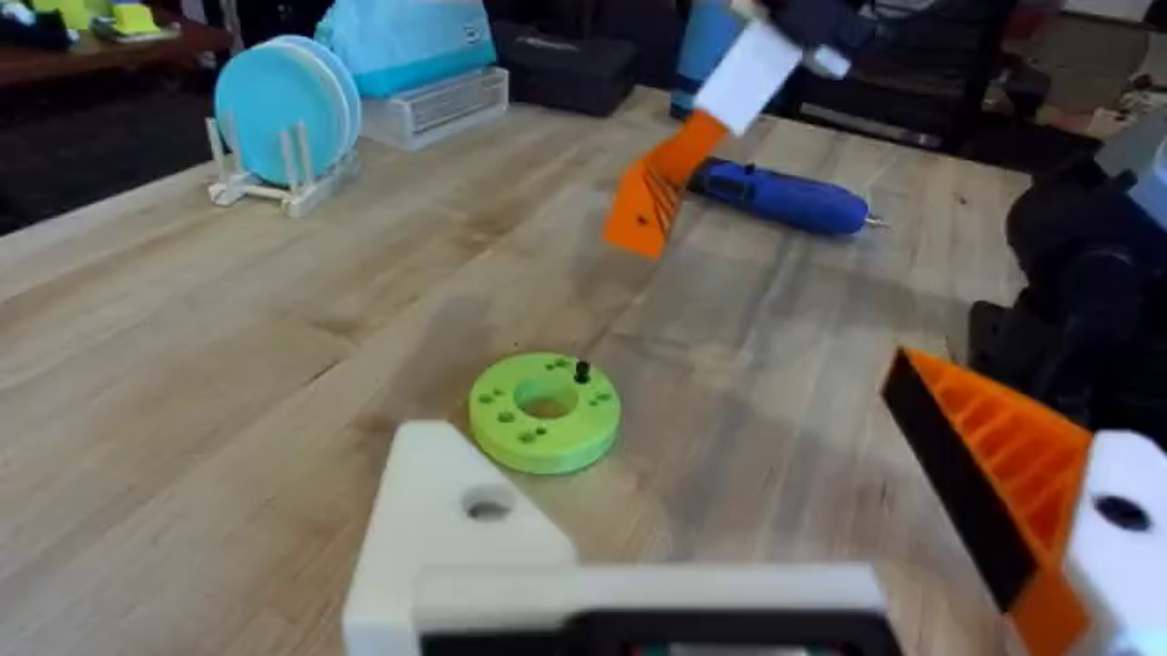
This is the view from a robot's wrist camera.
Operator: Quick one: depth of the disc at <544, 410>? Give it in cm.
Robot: ~40.7 cm.
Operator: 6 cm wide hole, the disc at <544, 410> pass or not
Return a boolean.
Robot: False
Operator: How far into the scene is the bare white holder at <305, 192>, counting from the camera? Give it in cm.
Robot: ~58.6 cm.
